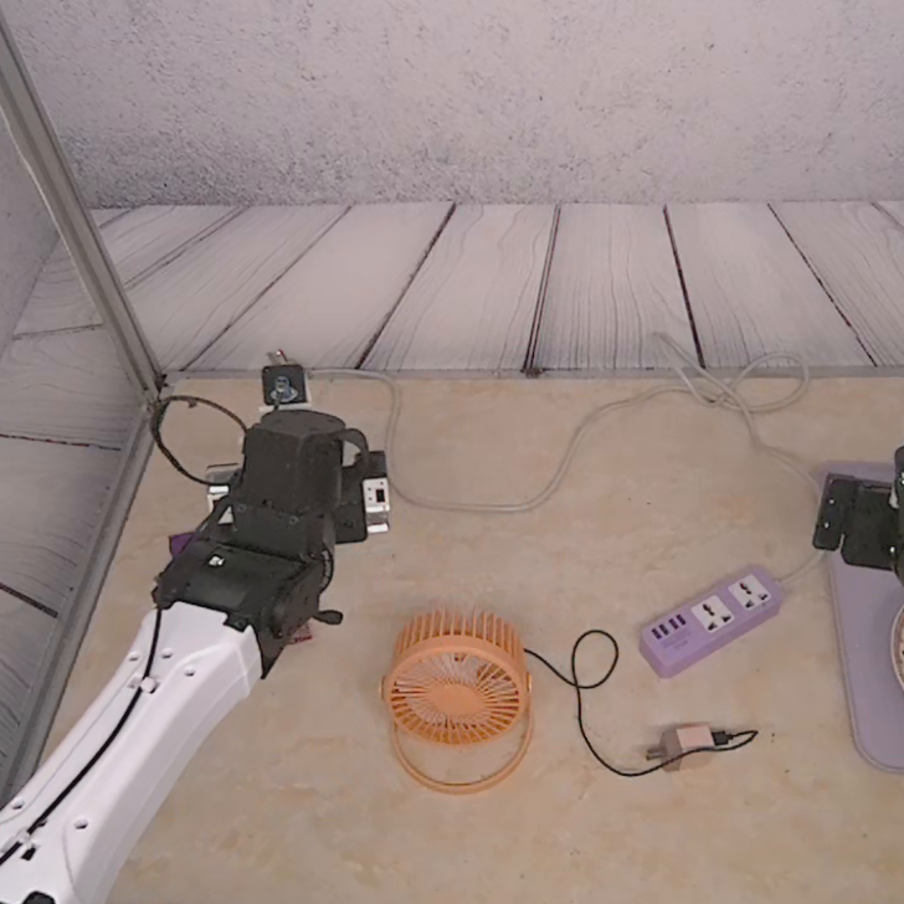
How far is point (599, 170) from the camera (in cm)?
104.7
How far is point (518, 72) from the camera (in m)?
0.959
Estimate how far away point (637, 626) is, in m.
0.983
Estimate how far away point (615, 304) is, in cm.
118.0
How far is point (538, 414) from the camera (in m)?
1.206
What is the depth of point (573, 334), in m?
1.221
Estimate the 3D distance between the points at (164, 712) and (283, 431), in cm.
18.9
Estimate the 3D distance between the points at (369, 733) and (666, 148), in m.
0.688
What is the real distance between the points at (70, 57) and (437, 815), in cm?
82.8
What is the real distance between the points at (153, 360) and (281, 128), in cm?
40.6
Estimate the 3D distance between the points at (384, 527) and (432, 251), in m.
0.466
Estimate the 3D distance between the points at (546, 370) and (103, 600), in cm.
60.8
